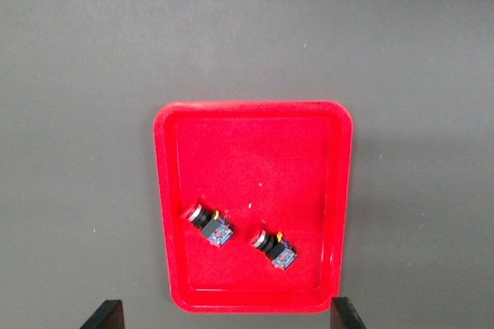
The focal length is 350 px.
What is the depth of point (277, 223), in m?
0.547
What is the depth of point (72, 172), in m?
0.527
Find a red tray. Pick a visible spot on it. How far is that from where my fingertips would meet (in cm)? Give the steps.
Where the fingertips would meet: at (228, 321), depth ≈ 16.4 cm
Red tray: at (267, 163), depth ≈ 51.5 cm
Forward = object depth - fingertip depth = 51.5 - 16.4 = 35.1 cm
Right of the fingertips ≈ 3.5 cm
Down from the fingertips ≈ -9.8 cm
Straight-line distance = √(forward² + right² + down²) = √(35.1² + 3.5² + (-9.8)²) = 36.6 cm
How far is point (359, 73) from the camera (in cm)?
47.1
